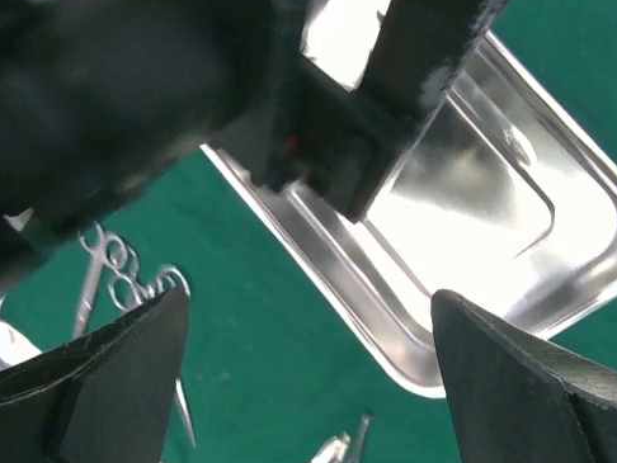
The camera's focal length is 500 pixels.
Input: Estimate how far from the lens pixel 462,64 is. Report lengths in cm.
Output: 10.5 centimeters
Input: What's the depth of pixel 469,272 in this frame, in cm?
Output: 30.3 centimeters
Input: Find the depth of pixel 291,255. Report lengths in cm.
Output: 34.5 centimeters
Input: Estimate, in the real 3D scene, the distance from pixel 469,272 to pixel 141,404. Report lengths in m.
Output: 0.236 meters
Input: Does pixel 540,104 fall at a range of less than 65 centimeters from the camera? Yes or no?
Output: yes
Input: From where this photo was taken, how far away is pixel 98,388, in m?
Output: 0.088 meters
